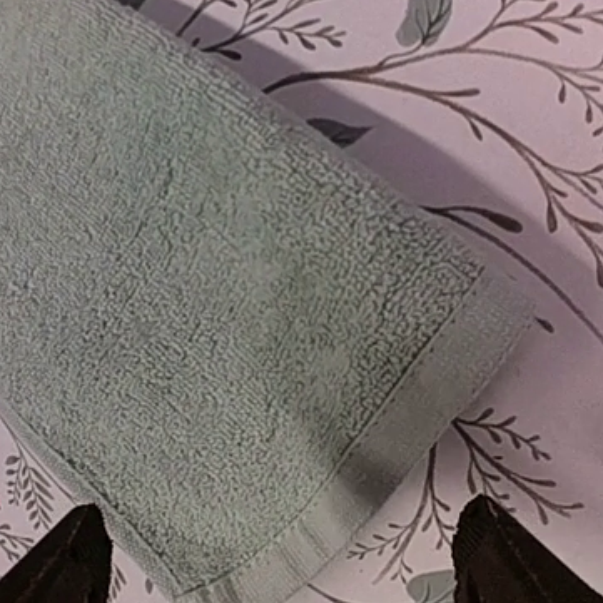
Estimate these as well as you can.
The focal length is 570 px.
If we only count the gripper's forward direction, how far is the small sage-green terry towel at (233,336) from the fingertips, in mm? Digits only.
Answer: 54
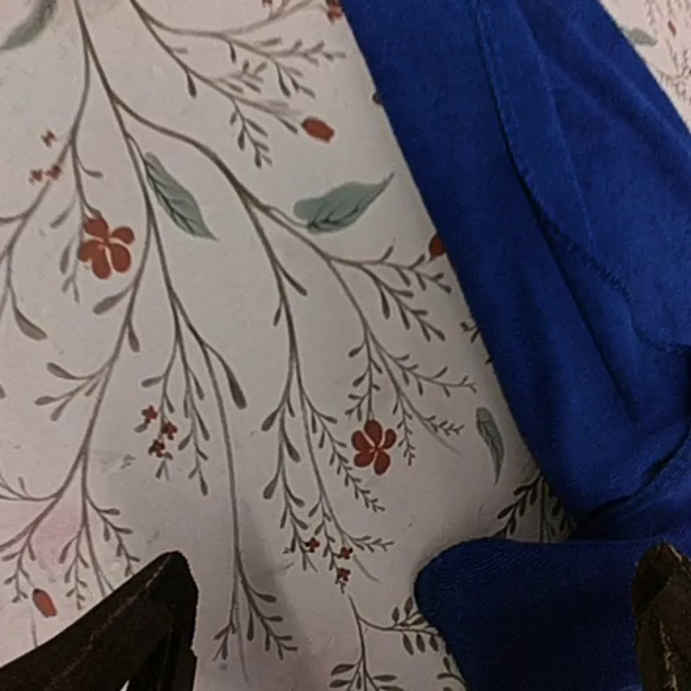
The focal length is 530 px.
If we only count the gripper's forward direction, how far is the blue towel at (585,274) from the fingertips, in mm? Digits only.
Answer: 95
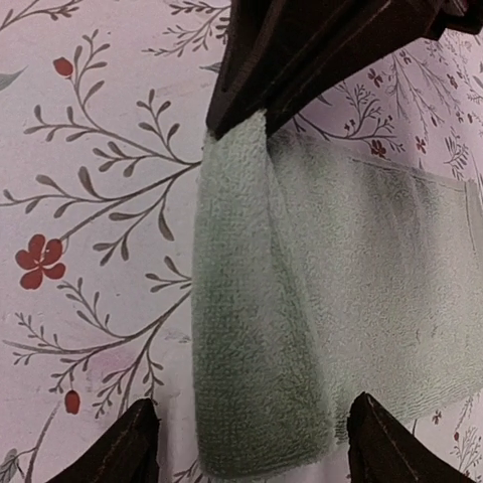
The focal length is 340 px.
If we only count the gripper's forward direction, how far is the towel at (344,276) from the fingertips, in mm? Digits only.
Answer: 65
